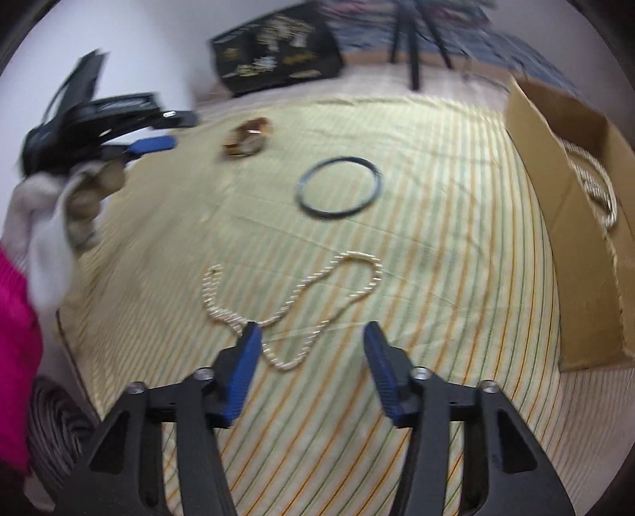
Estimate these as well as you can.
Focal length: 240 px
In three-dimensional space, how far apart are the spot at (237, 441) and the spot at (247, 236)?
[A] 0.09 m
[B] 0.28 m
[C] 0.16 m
[C] 0.16 m
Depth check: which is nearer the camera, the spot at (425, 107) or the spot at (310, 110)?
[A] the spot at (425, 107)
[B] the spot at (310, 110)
[A] the spot at (425, 107)
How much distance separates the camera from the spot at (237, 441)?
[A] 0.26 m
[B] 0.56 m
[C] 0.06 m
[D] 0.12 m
[D] 0.12 m
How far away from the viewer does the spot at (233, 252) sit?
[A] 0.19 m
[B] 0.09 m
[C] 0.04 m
[A] 0.19 m
